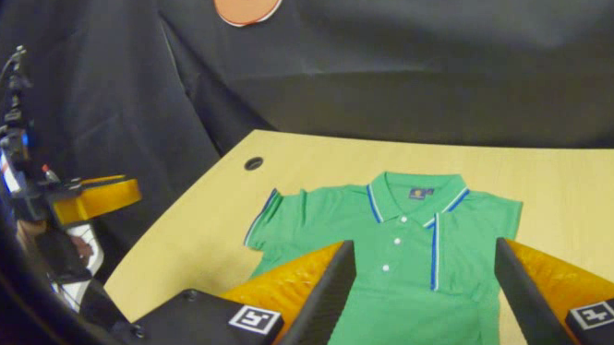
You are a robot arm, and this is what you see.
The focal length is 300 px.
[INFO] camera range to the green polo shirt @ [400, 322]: 31 cm
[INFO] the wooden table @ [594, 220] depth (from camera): 27 cm
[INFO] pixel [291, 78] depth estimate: 65 cm
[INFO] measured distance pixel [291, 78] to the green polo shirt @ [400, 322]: 58 cm
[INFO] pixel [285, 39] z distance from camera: 58 cm
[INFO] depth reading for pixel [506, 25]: 31 cm
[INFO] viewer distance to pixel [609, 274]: 21 cm
